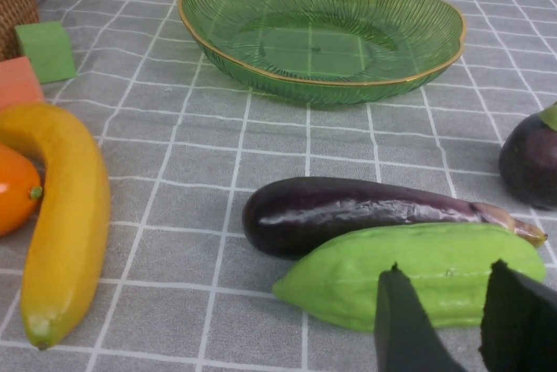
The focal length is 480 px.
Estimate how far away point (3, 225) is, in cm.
25.1
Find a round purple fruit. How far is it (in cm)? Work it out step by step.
Position in the image: (549, 161)
Edge pixels: (543, 110), (543, 209)
Apparent span = 209 - 110 = 99 px
Real span ≈ 6.2 cm
Depth = focal length × real span / apparent span = 480 × 6.2 / 99 = 30.1 cm
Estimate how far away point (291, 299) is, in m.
0.231
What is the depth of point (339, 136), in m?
0.357
